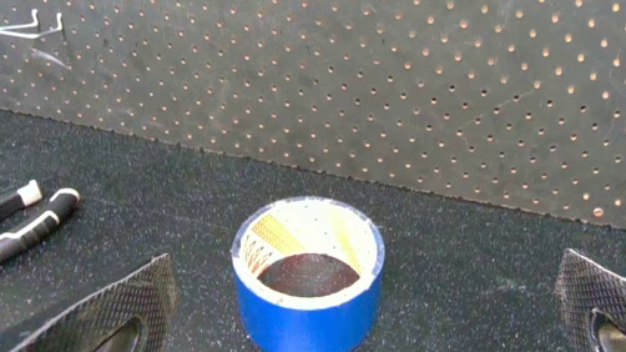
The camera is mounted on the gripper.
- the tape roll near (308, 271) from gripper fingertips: 20.6cm
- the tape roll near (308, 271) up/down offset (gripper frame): down: 15.0cm
